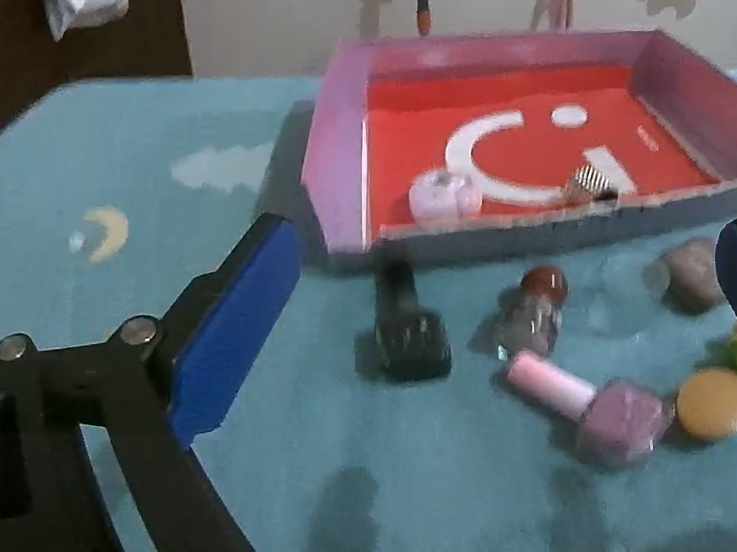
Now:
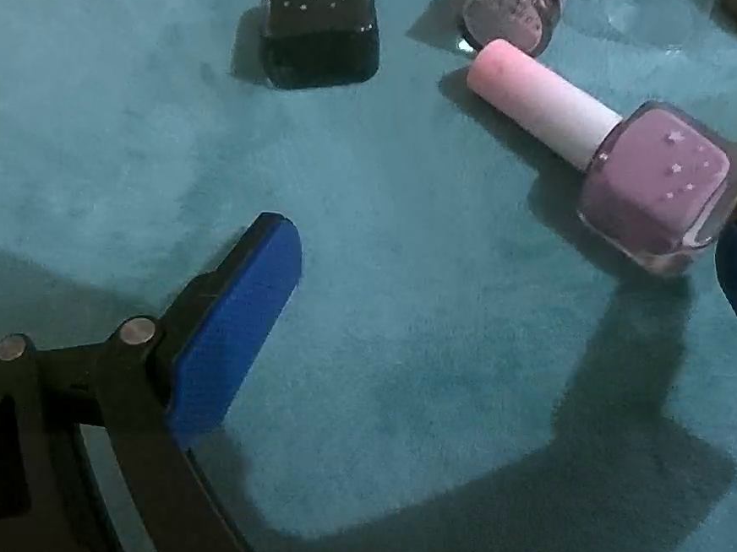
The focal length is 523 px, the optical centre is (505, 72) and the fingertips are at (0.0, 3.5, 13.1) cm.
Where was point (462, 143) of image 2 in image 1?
[508, 410]
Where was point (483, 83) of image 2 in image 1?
[516, 381]
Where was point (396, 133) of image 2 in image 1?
[468, 408]
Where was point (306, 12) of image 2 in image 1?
[406, 348]
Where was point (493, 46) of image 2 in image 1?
[519, 358]
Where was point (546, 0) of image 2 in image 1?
[549, 326]
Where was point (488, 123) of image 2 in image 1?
[522, 399]
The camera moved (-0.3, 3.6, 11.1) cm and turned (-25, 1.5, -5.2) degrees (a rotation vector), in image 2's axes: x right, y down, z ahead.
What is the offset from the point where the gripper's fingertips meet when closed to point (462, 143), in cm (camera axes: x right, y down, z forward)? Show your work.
In image 1: (508, 410)
Lens distortion: too large to triangulate
Estimated depth ≈ 13.7 cm
Right of the camera = (x - centre x) · depth / focal length = (462 - 505) · 13.7 / 523 = -1.1 cm
Down from the camera = (y - centre y) · depth / focal length = (143 - 72) · 13.7 / 523 = 1.9 cm
Offset = (right, down, depth) - fingertips = (-1.1, 1.9, 13.7) - (0.0, 3.5, 13.1) = (-1.1, -1.6, 0.6) cm
Between the fingers? maybe
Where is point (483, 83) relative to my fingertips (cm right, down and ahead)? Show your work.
In image 1: (516, 381)
Lens distortion: too large to triangulate
Estimated depth ≈ 13.9 cm
Right of the camera = (x - centre x) · depth / focal length = (483 - 505) · 13.9 / 523 = -0.6 cm
Down from the camera = (y - centre y) · depth / focal length = (83 - 72) · 13.9 / 523 = 0.3 cm
Offset = (right, down, depth) - fingertips = (-0.6, 0.3, 13.9) - (0.0, 3.5, 13.1) = (-0.6, -3.2, 0.8) cm
Between the fingers? no
